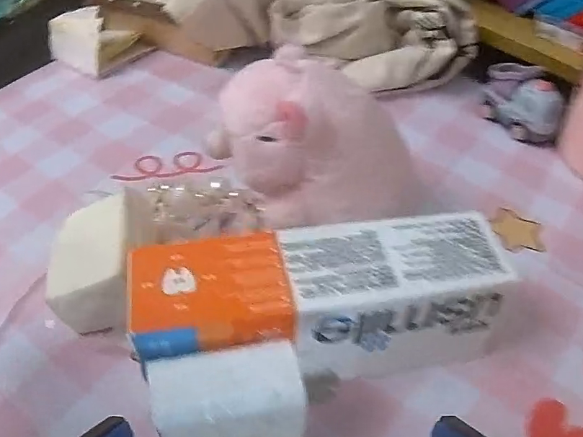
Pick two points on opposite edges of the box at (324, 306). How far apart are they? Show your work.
Physical span ≈ 5.6 cm
Endpoints: (317, 227), (330, 370)
Apparent span = √((330 - 317)² + (370 - 227)²) = 144 px
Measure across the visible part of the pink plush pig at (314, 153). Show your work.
Physical span ≈ 6.6 cm
Endpoints: (260, 198), (377, 102)
Apparent span = √((377 - 260)² + (198 - 102)²) = 151 px
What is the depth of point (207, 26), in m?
0.348
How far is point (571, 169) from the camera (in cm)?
32.6
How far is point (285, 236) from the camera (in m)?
0.203
